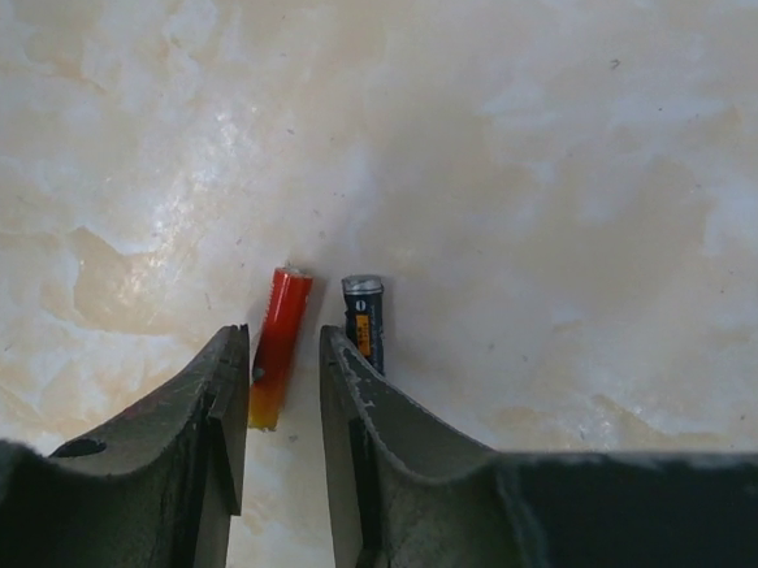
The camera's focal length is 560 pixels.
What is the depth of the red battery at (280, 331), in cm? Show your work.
Actual size ≈ 4.5 cm
Edges: (258, 428), (295, 270)
Size in pixels = sqrt((295 - 258)^2 + (428 - 270)^2) = 162 px
Depth = focal length * actual size / size in pixels = 560 * 4.5 / 162 = 15.6 cm
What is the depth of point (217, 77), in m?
0.16
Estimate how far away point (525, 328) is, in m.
0.14
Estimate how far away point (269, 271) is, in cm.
15.5
